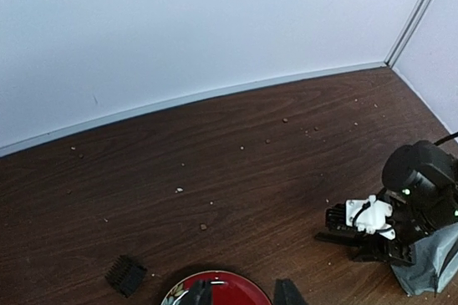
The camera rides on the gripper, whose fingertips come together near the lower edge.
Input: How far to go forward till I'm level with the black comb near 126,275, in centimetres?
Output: Counting only the direction the gripper points, the black comb near 126,275 is ahead of the jaw tips by 16.8 centimetres.
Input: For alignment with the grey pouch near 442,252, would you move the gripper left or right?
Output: With respect to the fingers, the grey pouch near 442,252 is located on the right.
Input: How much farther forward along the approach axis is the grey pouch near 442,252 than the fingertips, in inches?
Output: The along-axis distance from the fingertips to the grey pouch near 442,252 works out to 7.1 inches.
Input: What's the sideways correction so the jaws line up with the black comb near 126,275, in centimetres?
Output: The side-to-side move that centers the gripper on the black comb near 126,275 is 15.8 centimetres to the left.
